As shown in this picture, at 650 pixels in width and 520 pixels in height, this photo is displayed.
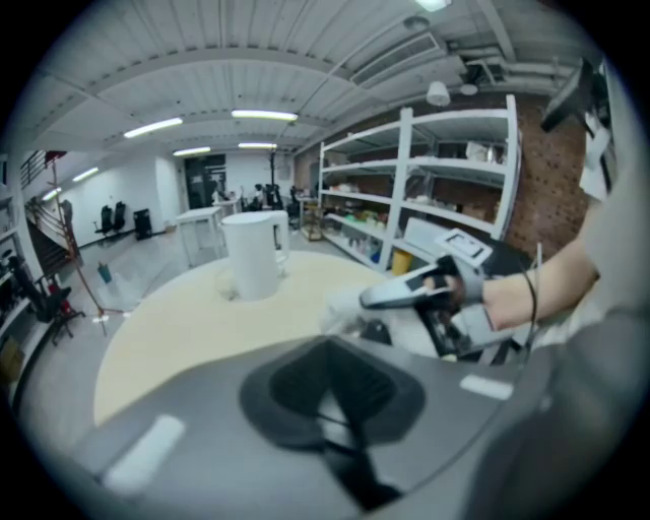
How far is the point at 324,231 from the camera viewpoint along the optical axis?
9.639 ft

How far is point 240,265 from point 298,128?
434.6 cm

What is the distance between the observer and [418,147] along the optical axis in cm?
149.4

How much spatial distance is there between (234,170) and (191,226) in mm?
2443

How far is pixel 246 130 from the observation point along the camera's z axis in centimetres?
296.9

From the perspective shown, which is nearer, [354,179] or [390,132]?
[390,132]

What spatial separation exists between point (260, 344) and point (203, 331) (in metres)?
0.163

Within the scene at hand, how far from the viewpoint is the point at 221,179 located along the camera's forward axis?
3951 mm

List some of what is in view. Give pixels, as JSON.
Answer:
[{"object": "cloth", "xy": [345, 304]}]

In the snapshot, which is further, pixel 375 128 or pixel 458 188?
pixel 375 128

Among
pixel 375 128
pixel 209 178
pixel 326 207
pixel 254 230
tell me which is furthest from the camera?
pixel 209 178

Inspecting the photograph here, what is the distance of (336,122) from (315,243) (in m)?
2.760

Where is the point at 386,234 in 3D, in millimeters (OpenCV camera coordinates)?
(636, -277, 1551)

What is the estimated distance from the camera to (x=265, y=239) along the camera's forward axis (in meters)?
0.400

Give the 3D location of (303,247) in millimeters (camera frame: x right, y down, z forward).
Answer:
(-396, -218, 2576)

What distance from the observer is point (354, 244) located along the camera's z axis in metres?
2.239

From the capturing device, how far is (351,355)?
0.265 ft

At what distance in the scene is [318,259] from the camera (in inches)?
27.46
